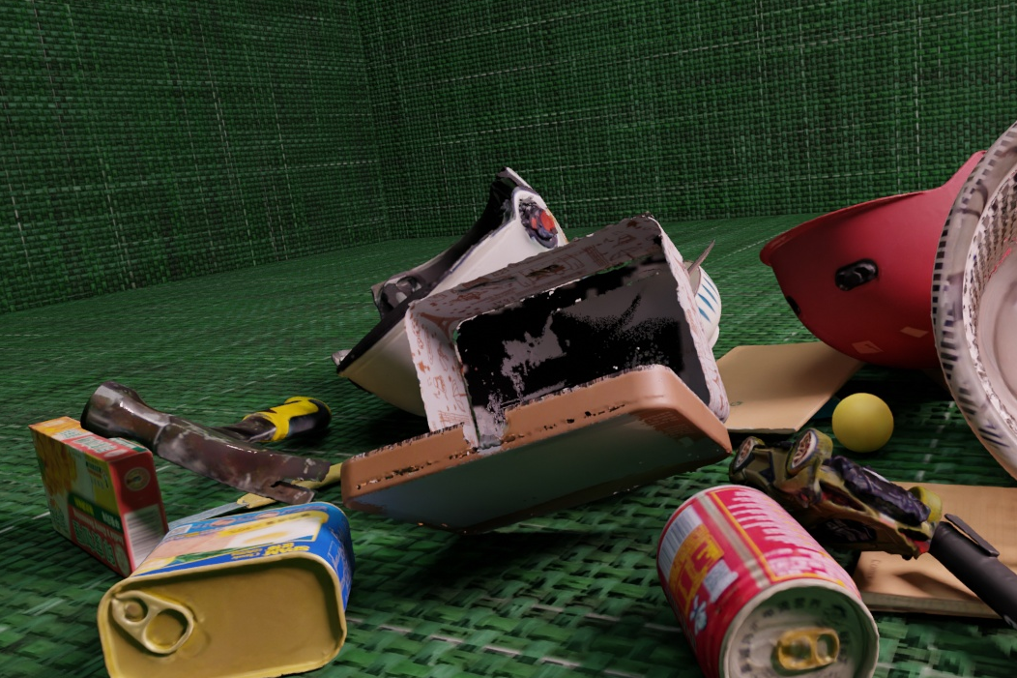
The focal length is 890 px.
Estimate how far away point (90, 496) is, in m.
0.550
